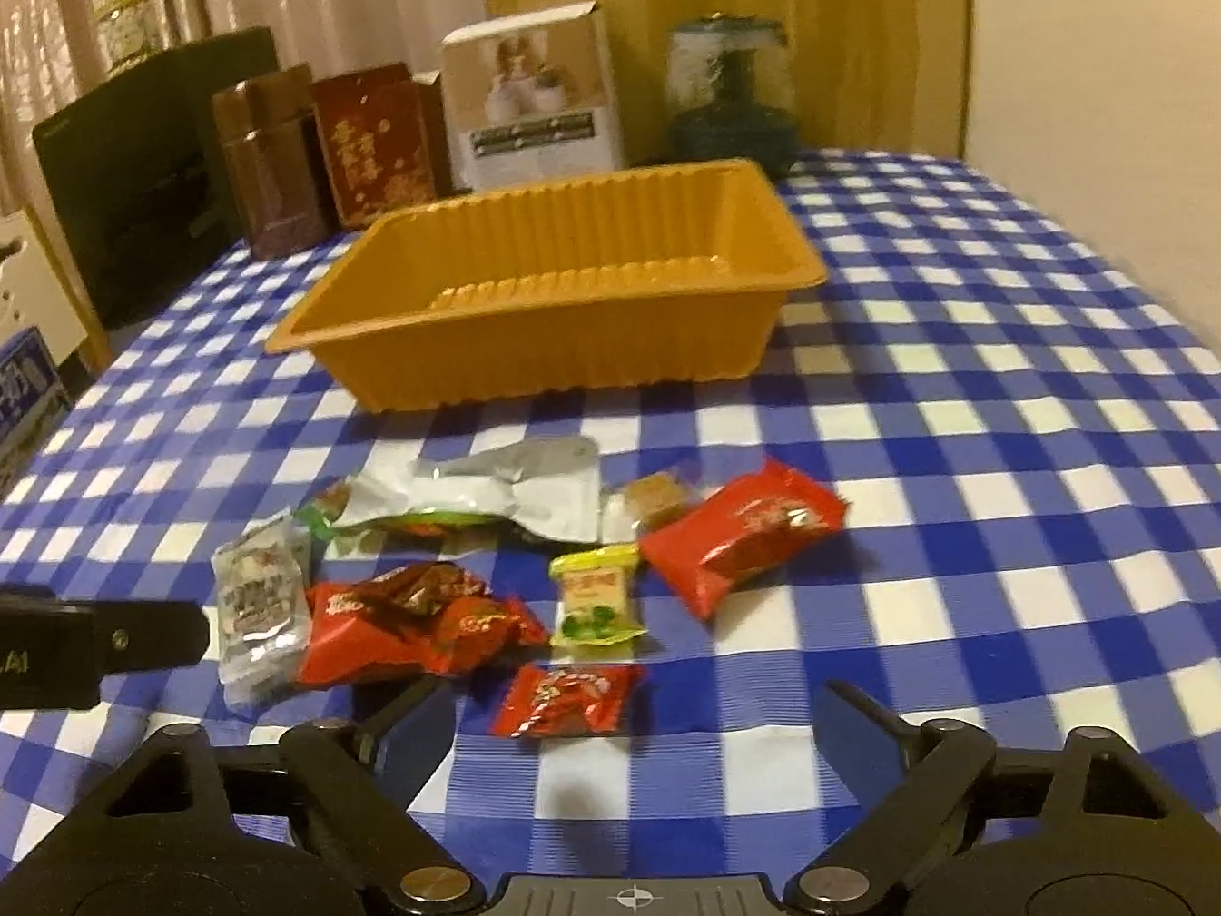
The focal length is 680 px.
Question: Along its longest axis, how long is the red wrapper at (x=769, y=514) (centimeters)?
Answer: Estimated 6.3 cm.

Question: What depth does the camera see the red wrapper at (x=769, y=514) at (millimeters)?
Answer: It's roughly 224 mm from the lens.

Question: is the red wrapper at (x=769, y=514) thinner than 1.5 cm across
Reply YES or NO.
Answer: NO

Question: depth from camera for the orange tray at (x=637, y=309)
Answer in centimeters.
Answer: I'd say 29.6 cm.

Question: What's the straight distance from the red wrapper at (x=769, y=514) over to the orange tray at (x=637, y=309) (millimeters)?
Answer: It comes to 126 mm.

